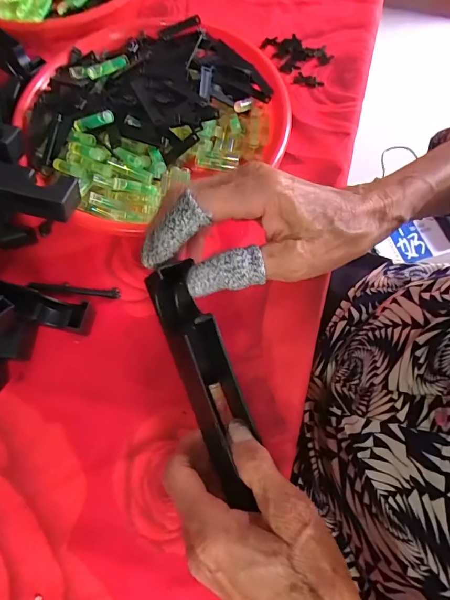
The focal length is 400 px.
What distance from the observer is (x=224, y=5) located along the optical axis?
0.447 m

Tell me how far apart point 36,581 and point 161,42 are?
0.466 m

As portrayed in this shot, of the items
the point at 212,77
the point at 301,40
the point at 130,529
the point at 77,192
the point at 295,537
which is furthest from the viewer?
the point at 301,40

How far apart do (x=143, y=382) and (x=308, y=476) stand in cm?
17.4

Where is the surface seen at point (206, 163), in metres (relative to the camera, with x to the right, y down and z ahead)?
(-0.017, -0.128, 0.370)

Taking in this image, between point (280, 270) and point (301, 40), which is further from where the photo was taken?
point (301, 40)

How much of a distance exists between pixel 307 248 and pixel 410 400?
0.461ft

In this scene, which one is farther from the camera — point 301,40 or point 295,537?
point 301,40

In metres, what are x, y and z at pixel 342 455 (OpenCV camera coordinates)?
(0.094, 0.124, 0.315)

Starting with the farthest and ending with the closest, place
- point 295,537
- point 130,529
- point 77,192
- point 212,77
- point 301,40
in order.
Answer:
point 301,40 → point 212,77 → point 77,192 → point 130,529 → point 295,537

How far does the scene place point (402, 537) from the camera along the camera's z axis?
274 mm

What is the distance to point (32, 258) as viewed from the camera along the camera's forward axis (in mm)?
357

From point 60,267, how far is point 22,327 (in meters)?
0.063

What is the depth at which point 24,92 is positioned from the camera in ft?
1.308

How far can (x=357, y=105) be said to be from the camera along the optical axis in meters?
0.399

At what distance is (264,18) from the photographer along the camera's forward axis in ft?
1.439

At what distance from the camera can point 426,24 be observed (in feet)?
3.924

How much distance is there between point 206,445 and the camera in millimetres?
255

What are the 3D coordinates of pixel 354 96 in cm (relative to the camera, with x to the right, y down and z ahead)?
(13.1, -20.6, 40.0)

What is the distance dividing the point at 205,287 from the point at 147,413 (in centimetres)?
13.1

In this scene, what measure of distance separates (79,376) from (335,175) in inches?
11.38

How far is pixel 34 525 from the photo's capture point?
0.284 meters

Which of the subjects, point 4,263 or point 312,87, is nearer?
point 4,263
